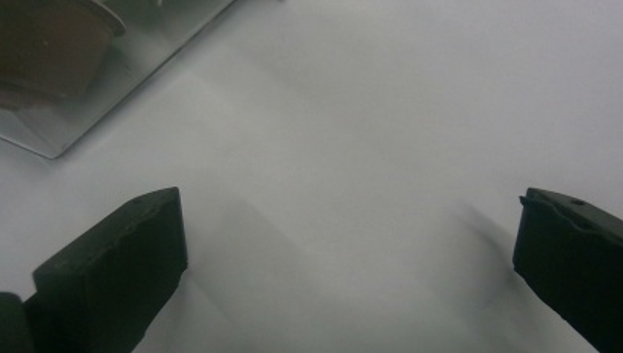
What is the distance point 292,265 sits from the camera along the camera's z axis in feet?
0.33

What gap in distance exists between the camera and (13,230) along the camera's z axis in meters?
0.11

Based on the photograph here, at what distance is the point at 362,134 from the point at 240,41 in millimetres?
61

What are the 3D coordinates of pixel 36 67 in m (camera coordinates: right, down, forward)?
(-0.076, -0.030, 0.095)

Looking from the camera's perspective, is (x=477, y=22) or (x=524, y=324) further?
(x=477, y=22)

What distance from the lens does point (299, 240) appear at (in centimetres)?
10.2

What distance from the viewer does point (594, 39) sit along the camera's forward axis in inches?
5.01

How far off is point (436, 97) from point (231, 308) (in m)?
0.10

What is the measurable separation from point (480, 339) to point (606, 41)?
123 millimetres

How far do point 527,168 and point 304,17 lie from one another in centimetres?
9.9

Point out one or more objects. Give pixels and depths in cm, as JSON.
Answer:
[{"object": "brown capsule", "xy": [44, 44], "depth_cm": 9.2}]

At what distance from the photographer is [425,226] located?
0.337 feet

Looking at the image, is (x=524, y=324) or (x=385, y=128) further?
(x=385, y=128)

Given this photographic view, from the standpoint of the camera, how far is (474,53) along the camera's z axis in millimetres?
126

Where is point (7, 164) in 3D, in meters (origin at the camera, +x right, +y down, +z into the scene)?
(-0.102, -0.004, 0.115)

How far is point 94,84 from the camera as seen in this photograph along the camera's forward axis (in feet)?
0.37

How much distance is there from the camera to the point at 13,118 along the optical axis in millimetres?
101

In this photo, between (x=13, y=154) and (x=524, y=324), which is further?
(x=13, y=154)
